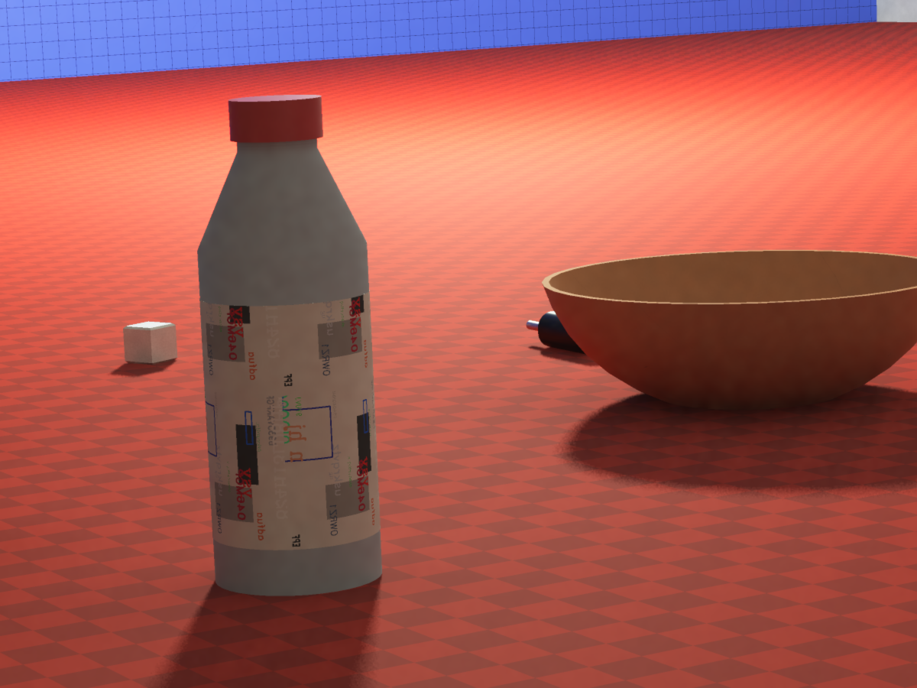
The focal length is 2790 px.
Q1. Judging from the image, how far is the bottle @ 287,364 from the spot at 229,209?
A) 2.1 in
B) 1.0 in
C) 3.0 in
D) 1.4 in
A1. A)

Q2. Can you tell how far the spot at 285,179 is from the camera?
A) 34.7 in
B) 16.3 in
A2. A)

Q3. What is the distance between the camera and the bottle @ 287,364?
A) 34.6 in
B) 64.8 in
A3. A)

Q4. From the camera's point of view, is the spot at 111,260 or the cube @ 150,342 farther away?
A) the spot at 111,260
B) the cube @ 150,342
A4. A)

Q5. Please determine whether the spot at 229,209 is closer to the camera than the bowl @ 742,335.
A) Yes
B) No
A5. A)

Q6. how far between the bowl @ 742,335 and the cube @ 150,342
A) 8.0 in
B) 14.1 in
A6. B)

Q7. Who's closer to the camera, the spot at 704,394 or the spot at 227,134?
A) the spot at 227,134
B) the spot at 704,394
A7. B)

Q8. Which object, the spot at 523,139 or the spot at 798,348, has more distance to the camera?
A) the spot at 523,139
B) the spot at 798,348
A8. A)

